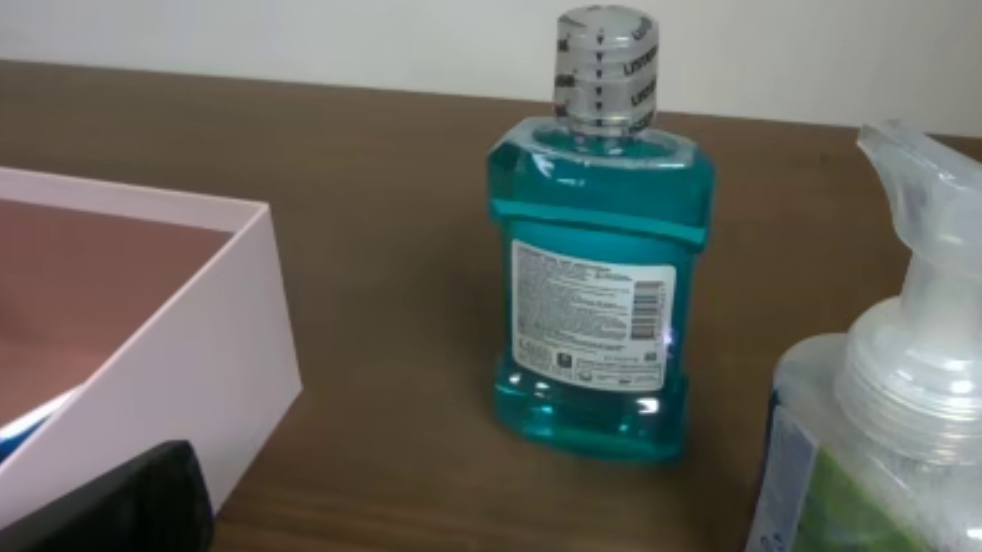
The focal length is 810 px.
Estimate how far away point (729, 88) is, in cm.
61.8
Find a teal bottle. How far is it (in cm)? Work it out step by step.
Pixel: (597, 182)
Endpoints: (493, 217), (703, 243)
Size in the image = √((703 − 493)² + (243 − 217)²) = 212 px
Real size ≈ 7.1 cm
Distance from the camera = focal length × real size / size in the image = 810 × 7.1 / 212 = 27.1 cm
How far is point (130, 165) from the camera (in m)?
0.520
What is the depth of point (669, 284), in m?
0.277
